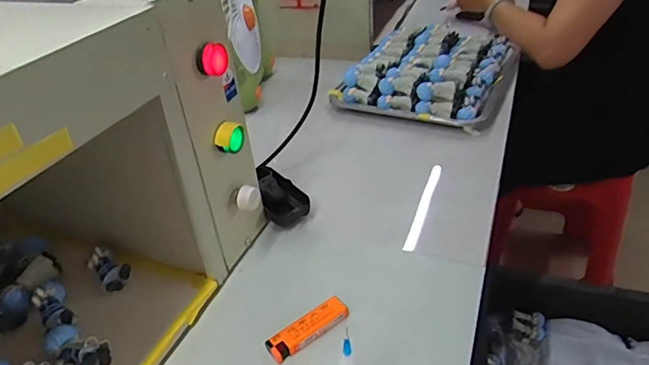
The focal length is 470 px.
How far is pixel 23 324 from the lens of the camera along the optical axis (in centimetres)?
44.6

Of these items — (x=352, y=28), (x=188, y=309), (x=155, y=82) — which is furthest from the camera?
(x=352, y=28)

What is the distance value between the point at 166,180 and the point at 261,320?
0.522ft

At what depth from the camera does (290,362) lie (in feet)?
1.337

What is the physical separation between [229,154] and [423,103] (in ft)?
1.179

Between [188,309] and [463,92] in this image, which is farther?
[463,92]

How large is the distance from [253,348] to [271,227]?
15.9 centimetres

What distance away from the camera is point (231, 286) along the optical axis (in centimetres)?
48.3

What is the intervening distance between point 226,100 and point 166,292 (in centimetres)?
20.0

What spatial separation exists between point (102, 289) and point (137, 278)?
3.4 centimetres

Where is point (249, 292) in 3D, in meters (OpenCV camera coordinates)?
(-0.076, 0.112, 0.478)

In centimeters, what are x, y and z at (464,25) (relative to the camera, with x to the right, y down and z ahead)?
(30.8, -34.7, 103.7)

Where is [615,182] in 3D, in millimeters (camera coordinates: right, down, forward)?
(619, -1, 1001)

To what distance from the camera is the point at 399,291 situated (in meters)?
0.463

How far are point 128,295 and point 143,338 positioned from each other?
5.2cm

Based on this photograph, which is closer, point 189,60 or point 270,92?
point 189,60

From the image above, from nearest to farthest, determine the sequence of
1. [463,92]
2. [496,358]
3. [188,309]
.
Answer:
[188,309], [463,92], [496,358]

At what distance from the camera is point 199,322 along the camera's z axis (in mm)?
447

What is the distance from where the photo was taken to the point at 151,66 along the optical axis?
1.146ft

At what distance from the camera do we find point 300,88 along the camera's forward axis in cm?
83.2

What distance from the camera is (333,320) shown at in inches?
17.07

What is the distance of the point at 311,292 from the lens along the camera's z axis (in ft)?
1.566
